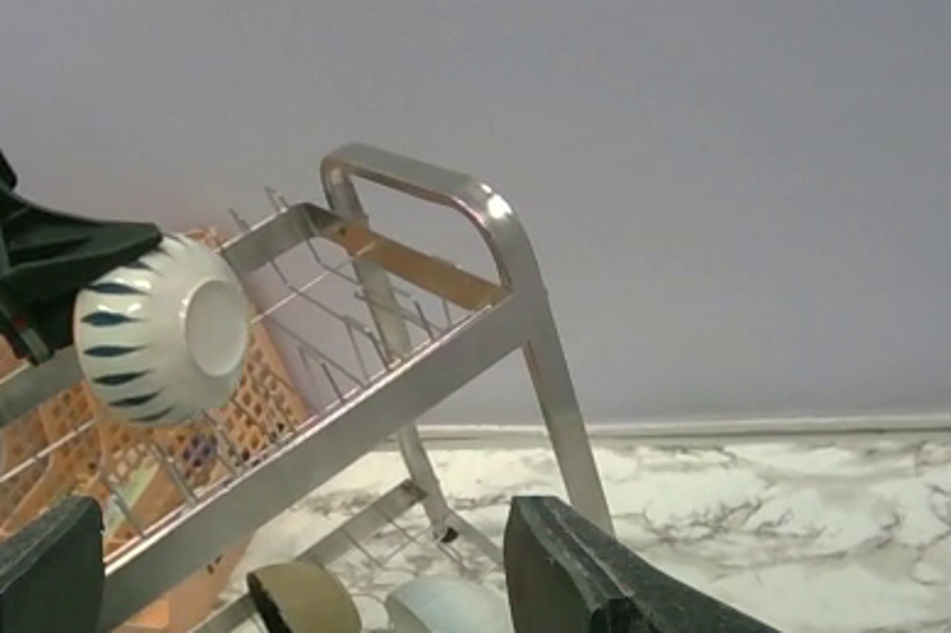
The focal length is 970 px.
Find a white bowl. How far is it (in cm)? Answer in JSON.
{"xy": [162, 326], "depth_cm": 49.8}
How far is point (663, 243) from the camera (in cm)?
80.6
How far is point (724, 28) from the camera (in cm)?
67.7
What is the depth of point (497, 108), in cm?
78.1
